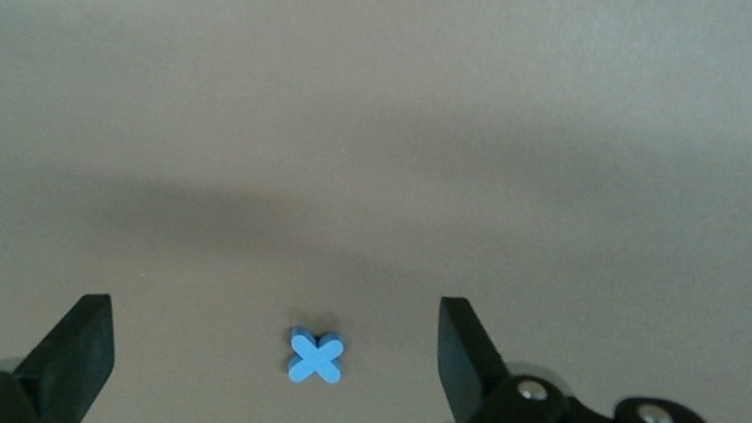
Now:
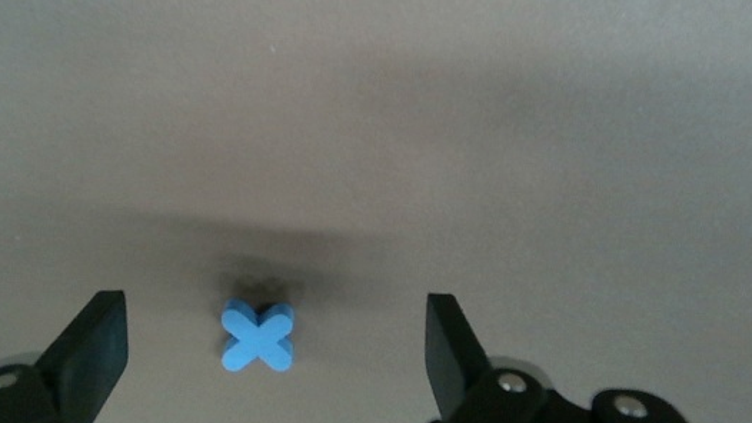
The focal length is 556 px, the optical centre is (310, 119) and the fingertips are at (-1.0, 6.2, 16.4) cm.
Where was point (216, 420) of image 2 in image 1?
[279, 421]
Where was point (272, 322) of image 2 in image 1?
[328, 345]
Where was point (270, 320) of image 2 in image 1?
[327, 344]
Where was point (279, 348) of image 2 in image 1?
[332, 365]
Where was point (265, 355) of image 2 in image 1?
[321, 370]
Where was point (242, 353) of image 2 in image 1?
[303, 369]
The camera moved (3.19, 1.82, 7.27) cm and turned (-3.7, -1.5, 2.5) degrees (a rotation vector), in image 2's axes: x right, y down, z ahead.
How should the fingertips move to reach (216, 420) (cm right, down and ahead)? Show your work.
Same point in image 1: (279, 421)
Lens distortion: small
Without the rotation = (279, 421) rotated by (3.7, 1.5, -2.5) degrees = (306, 377)
Parallax in x = 306 - 216 = 90 px
Pixels from centre = 306 - 310 = -4 px
Depth = (focal length * move right - pixels from centre * move ahead) / parallax = (556 * 3.19 - (-4) * 7.27) / 90 = (1773.64 - (-29.08)) / 90 = 1802.72 / 90 = 20.0 cm
Right of the camera ~ -3.4 cm
Down from the camera ~ 11.0 cm
From the fingertips = (right, down, depth) - fingertips = (-3.4, 11.0, 20.0) - (-1.0, 6.2, 16.4) = (-2.4, 4.8, 3.6) cm
Is that point where the fingertips would close? no
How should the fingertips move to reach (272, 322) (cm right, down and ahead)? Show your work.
Same point in image 1: (328, 345)
Lens distortion: small
Without the rotation = (328, 345) rotated by (3.7, 1.5, -2.5) degrees = (351, 303)
Parallax in x = 351 - 272 = 79 px
Pixels from centre = 351 - 310 = 41 px
Depth = (focal length * move right - pixels from centre * move ahead) / parallax = (556 * 3.19 - 41 * 7.27) / 79 = (1773.64 - 298.07) / 79 = 1475.57 / 79 = 18.7 cm
Right of the camera = (x - centre x) * depth / focal length = (272 - 310) * 18.7 / 556 = -1.3 cm
Down from the camera = (y - centre y) * depth / focal length = (322 - 119) * 18.7 / 556 = 6.8 cm
From the fingertips = (right, down, depth) - fingertips = (-1.3, 6.8, 18.7) - (-1.0, 6.2, 16.4) = (-0.3, 0.6, 2.3) cm
Is that point where the fingertips would close? no
